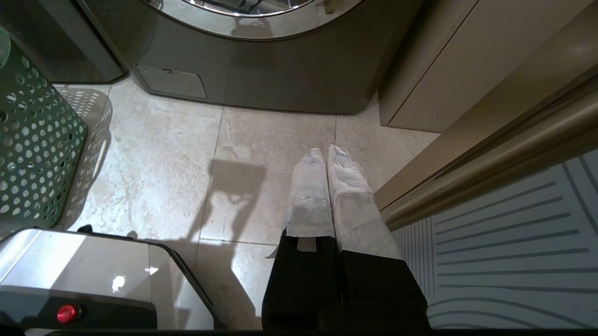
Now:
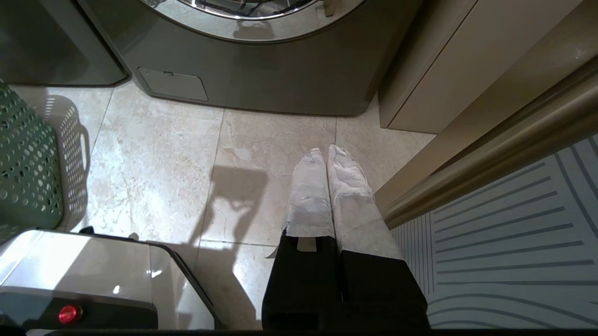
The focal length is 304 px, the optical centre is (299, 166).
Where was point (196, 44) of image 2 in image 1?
[195, 41]
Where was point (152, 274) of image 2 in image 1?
[151, 273]
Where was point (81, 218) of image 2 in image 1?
[78, 216]
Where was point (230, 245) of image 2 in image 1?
[229, 244]
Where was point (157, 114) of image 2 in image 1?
[156, 111]
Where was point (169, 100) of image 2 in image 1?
[168, 97]
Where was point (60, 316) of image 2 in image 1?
[58, 316]
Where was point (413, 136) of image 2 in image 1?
[413, 134]
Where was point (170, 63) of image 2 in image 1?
[168, 60]
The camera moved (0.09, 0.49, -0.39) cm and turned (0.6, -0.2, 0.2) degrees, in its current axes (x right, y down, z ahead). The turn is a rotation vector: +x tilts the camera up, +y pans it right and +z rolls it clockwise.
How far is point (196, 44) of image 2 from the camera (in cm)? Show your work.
Same point in image 1: (195, 41)
Lens distortion: small
With the camera's turn undone = (195, 41) rotated by (-0.6, 0.2, -0.2) degrees = (196, 45)
Parallax in y = 45 − 44 = 1 px, too small to triangulate
Depth ≈ 64.5 cm
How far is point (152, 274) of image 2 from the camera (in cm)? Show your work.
Same point in image 1: (151, 273)
Lens distortion: small
With the camera's turn undone = (151, 273) rotated by (-0.6, 0.2, -0.2) degrees = (152, 277)
Parallax in y = 277 − 274 = 3 px, too small to triangulate
Depth ≈ 49.5 cm
